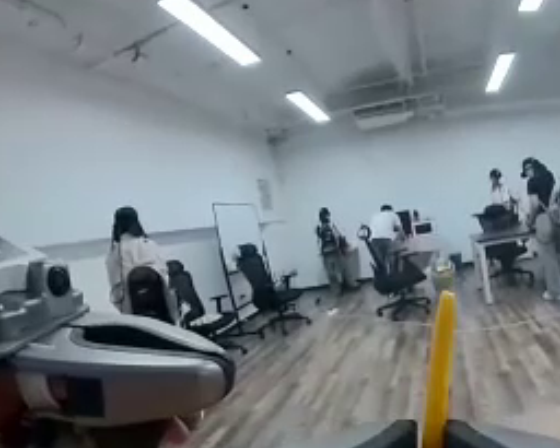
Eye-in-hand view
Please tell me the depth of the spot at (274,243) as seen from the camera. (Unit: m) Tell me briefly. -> It's roughly 6.09 meters from the lens.
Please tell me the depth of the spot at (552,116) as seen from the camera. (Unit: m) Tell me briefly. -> It's roughly 4.01 meters from the lens.
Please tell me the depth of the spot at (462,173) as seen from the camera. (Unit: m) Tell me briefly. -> It's roughly 4.76 meters from the lens.
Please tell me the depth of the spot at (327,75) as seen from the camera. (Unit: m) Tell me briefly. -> It's roughly 4.72 meters from the lens.
